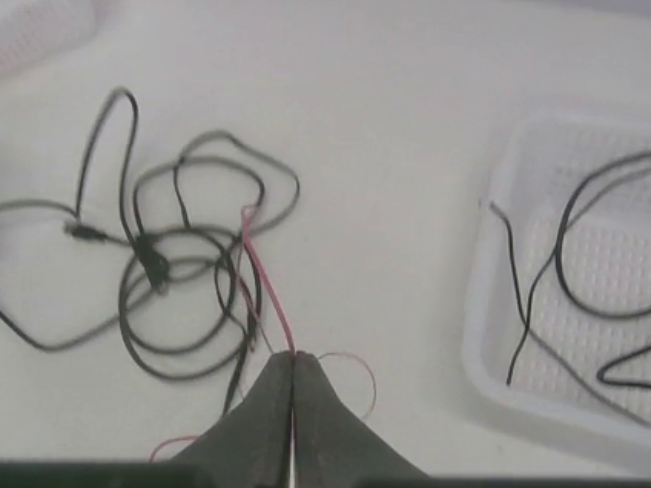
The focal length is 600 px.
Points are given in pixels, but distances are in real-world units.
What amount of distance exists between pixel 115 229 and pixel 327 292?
0.24 metres

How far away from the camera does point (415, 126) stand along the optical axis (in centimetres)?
67.5

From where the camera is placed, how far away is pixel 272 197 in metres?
0.64

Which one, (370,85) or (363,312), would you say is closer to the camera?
(363,312)

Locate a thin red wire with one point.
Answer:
(264, 276)

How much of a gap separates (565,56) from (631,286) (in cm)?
29.9

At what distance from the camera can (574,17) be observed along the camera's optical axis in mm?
742

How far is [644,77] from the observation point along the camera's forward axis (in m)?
0.69

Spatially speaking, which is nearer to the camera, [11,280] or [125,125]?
[11,280]

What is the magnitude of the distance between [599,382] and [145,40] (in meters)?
0.65

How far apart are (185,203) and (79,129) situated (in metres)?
0.18

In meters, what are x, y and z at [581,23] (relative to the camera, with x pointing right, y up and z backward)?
(0.300, 0.259, -0.737)

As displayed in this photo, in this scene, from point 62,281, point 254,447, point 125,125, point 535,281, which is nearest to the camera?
point 254,447

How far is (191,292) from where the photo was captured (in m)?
0.58

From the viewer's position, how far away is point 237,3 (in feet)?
2.58

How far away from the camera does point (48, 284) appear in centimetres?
59.8

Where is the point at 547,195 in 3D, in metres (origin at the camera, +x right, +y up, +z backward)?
(0.212, 0.046, -0.585)

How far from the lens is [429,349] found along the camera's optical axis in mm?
547
